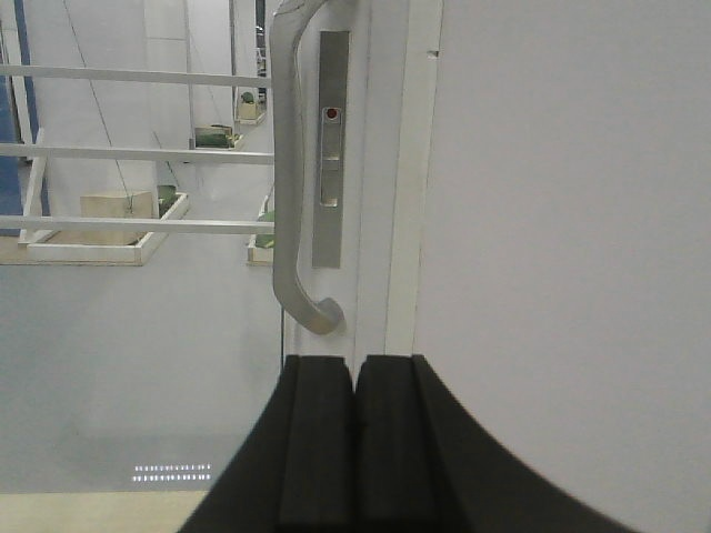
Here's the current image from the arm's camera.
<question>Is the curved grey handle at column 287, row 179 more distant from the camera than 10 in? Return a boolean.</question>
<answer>True</answer>
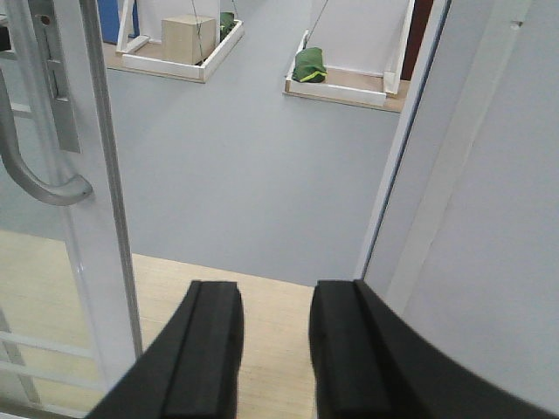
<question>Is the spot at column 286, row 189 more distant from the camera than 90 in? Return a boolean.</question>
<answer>False</answer>
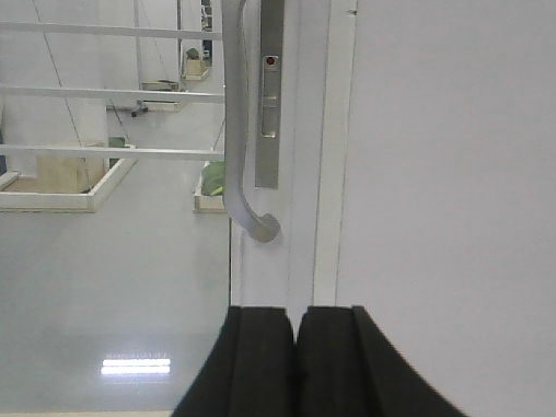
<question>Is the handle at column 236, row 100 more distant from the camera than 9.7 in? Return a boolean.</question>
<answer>True</answer>
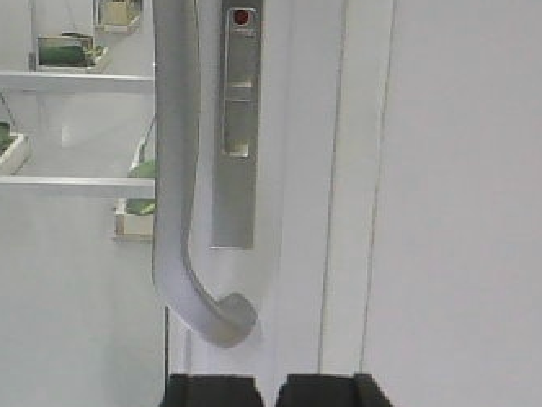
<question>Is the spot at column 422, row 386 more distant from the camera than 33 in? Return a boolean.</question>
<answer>False</answer>
